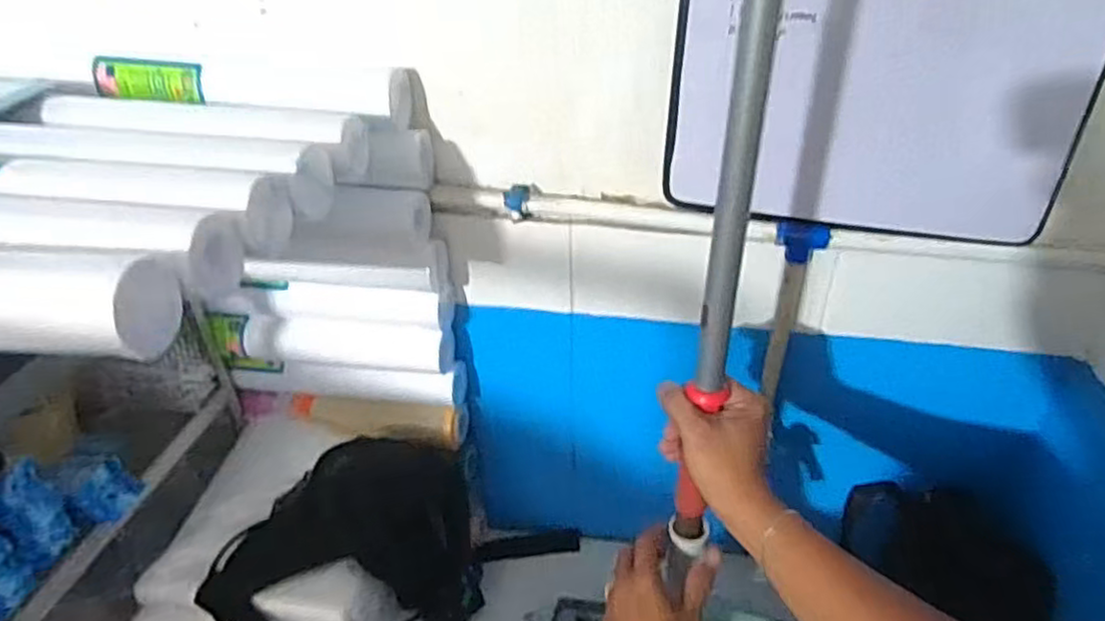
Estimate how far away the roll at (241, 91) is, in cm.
69.3
